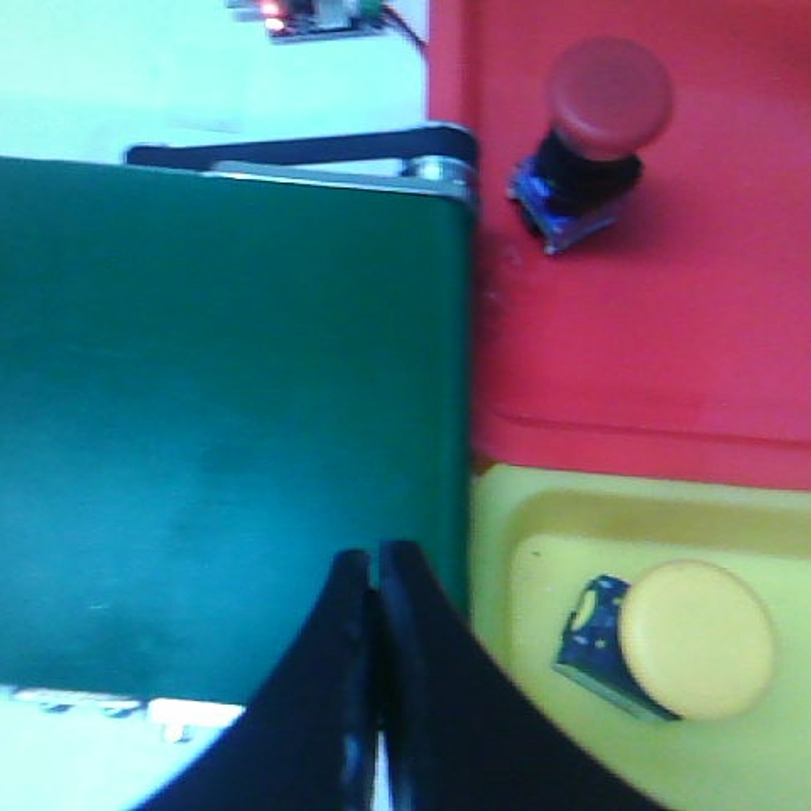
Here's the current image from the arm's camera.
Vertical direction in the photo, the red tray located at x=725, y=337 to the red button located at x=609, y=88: up.
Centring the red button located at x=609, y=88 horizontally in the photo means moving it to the left.
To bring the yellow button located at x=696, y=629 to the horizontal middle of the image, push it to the left.
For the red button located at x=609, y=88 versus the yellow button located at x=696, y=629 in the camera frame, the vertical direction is up.
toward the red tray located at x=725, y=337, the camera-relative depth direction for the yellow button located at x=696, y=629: farther
